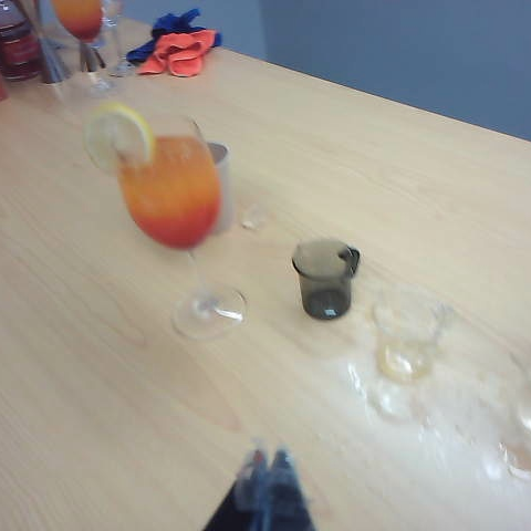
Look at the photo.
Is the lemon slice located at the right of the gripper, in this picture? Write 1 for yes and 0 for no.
0
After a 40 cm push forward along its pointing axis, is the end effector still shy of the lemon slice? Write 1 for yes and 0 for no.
0
